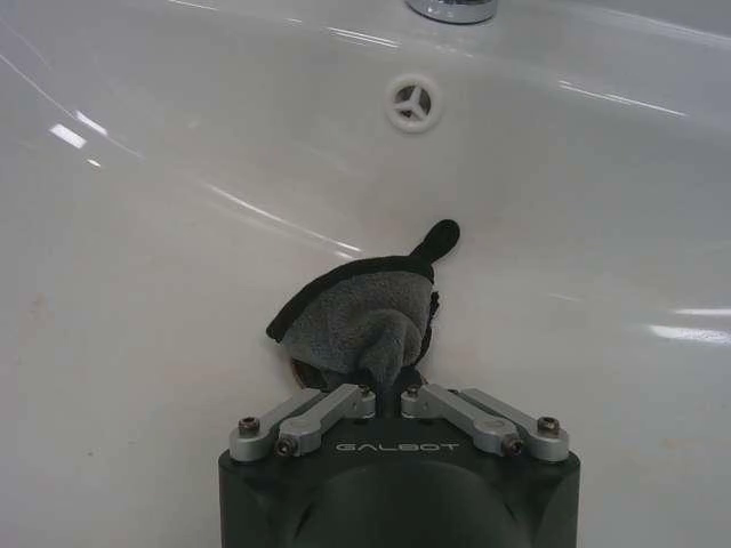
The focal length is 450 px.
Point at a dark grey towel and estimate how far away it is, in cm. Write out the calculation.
Position in the image: (356, 324)
Opposite edges: (349, 263), (422, 355)
Size in the image = sqrt((422 - 349)**2 + (355 - 263)**2) = 117 px
Real size ~ 5.3 cm
Depth = focal length * real size / size in the image = 450 * 5.3 / 117 = 20.4 cm
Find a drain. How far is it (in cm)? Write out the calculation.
Position in the image: (412, 94)
Opposite edges: (412, 74), (412, 133)
Size in the image = 133 - 74 = 59 px
Real size ~ 2.8 cm
Depth = focal length * real size / size in the image = 450 * 2.8 / 59 = 21.4 cm
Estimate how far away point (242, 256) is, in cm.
26.3
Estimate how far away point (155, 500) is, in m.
0.197
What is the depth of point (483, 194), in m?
0.237
